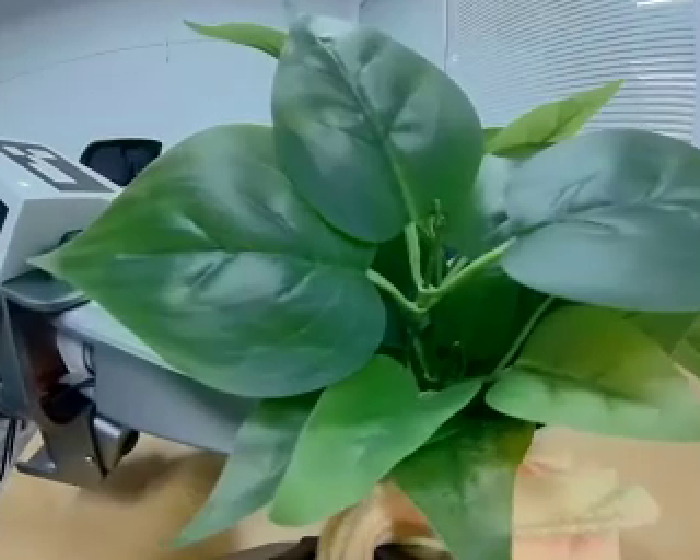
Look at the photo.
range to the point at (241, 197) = 87 millimetres
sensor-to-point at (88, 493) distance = 145 millimetres
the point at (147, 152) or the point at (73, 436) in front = the point at (73, 436)
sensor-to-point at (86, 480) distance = 119 millimetres
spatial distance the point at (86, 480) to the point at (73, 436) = 32 millimetres
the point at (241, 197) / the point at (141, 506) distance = 188 millimetres
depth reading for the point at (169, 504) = 150 millimetres
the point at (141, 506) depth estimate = 145 millimetres
